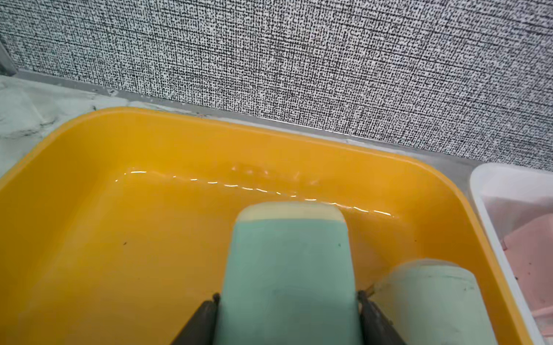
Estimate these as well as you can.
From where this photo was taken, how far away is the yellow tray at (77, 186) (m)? 0.222 m.
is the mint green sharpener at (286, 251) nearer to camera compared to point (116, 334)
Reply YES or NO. YES.
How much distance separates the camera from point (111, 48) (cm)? 35.5 cm.
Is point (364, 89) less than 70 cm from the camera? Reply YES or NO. YES.
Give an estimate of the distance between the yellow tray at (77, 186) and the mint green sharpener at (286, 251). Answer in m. 0.222 m.
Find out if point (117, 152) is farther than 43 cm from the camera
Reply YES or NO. NO.
